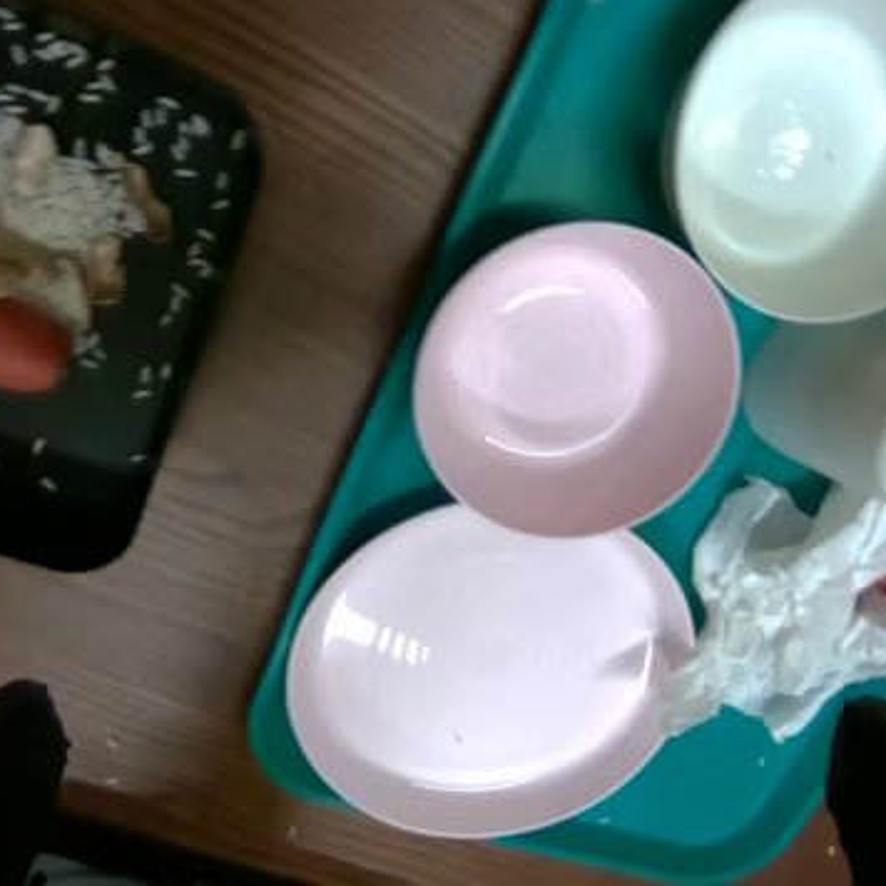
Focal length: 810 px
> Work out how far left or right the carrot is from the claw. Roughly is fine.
Left by 15 cm.
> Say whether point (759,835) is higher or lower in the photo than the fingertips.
Lower.
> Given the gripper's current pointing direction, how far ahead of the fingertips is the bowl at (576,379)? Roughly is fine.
24 cm.
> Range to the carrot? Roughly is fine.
28 cm.
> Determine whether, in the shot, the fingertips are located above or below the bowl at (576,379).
Below.
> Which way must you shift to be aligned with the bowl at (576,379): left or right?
Right.
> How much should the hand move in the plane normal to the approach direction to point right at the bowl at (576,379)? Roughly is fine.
Right by 5 cm, down by 5 cm.
